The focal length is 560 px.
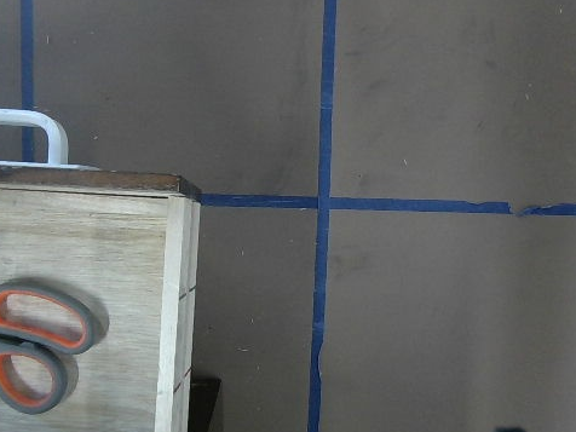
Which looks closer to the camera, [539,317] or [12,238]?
[12,238]

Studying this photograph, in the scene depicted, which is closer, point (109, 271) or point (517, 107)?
point (109, 271)

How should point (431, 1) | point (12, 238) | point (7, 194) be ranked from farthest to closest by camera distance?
point (431, 1) > point (12, 238) > point (7, 194)

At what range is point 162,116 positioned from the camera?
18.16 inches

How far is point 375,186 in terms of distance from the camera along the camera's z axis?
0.468 meters

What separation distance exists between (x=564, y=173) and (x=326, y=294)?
22.0 cm

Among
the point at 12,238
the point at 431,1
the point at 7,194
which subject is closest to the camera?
the point at 7,194

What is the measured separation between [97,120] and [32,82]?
6.1cm

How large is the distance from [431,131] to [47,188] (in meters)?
0.300

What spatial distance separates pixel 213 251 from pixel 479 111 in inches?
9.70

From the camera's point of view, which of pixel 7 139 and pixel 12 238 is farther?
pixel 7 139

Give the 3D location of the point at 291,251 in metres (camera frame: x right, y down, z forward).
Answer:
(0.002, 0.030, 0.471)

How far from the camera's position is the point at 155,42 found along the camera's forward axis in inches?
17.97

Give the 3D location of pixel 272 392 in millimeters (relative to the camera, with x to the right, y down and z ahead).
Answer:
(-13, 153, 481)

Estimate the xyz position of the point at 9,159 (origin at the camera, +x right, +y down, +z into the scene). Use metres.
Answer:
(-0.231, -0.047, 0.463)

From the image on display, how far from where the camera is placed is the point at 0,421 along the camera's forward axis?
34.9 centimetres

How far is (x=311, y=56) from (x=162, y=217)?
0.201 m

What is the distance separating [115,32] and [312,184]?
20.1 centimetres

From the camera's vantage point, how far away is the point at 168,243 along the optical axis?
0.307 m

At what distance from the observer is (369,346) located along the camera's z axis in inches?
18.85

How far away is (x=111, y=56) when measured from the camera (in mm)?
457

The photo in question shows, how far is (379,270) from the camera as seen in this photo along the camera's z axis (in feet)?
1.553

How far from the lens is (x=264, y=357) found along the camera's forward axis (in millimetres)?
478
